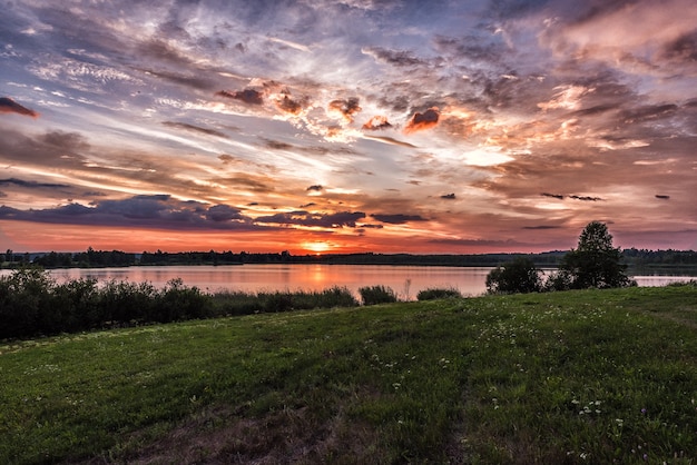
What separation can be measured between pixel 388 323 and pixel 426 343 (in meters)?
5.46

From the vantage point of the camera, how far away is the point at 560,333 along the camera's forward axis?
40.8 ft

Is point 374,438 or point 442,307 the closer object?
point 374,438

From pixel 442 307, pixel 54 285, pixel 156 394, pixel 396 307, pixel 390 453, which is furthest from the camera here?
pixel 54 285

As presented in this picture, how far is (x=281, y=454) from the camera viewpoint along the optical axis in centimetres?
771

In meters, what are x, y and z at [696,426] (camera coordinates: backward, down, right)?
(-6.27, 3.07, 5.49)

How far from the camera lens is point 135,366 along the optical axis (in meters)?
15.4

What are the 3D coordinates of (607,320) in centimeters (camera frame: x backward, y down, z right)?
(-1374, 306, 896)

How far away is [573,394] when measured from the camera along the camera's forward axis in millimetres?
7793

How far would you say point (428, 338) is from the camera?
14016 millimetres

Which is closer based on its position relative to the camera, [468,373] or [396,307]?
[468,373]

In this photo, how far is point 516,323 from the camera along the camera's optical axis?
1516cm

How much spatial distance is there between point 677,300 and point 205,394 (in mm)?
23173

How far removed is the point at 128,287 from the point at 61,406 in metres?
38.2

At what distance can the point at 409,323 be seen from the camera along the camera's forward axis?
56.7ft

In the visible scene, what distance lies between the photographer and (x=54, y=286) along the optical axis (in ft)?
134

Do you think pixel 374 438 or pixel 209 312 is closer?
pixel 374 438

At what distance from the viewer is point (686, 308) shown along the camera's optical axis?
1748cm

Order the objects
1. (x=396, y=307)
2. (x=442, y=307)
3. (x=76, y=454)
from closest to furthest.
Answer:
(x=76, y=454) → (x=442, y=307) → (x=396, y=307)

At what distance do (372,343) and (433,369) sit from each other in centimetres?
402

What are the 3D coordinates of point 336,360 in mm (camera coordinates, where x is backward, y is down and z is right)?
(-12375, 4009, -364)

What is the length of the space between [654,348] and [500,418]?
5.60 meters

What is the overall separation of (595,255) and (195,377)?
61.6 meters
